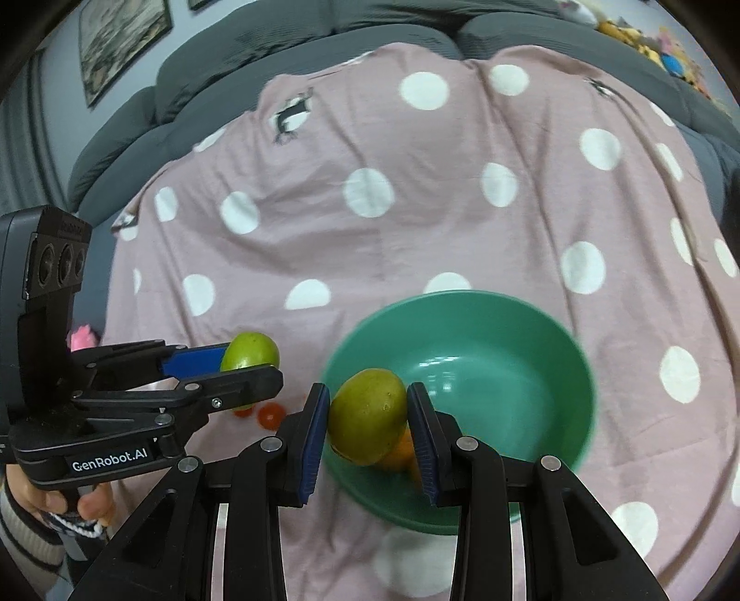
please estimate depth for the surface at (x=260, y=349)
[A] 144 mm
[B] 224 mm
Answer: [A]
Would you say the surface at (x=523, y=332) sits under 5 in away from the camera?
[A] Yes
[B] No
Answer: [B]
